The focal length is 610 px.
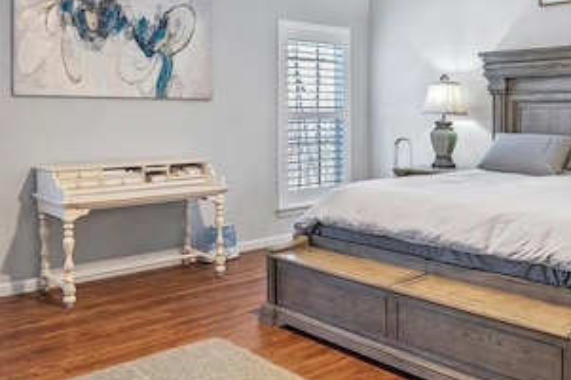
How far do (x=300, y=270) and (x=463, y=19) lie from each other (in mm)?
3116

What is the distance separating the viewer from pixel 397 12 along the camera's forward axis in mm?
5958

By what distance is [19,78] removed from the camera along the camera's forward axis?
4.54m

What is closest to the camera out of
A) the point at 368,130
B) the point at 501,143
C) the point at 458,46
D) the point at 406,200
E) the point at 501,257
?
the point at 501,257

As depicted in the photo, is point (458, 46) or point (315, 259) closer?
point (315, 259)

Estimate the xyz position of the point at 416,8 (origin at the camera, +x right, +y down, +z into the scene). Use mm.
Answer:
(1301, -1804, 5763)

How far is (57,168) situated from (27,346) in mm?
1250

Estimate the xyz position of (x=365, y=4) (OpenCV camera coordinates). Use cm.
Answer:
(85, -197, 624)

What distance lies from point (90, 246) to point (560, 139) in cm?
361

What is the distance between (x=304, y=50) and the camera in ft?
19.2

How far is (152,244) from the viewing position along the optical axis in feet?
17.2

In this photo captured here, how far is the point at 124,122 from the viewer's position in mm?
4993

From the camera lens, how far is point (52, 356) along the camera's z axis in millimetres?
3481

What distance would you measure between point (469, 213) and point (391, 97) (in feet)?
11.4

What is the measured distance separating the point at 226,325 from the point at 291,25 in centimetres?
305

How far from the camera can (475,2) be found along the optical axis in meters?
5.21

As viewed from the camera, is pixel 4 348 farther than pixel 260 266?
No

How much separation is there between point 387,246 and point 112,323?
1.73 m

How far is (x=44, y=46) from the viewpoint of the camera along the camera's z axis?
460cm

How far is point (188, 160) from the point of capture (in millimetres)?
4859

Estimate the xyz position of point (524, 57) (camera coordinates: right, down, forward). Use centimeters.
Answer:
(197, -108, 467)

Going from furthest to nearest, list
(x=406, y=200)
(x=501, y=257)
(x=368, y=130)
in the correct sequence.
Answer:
(x=368, y=130) > (x=406, y=200) > (x=501, y=257)

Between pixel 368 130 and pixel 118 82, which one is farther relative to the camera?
pixel 368 130
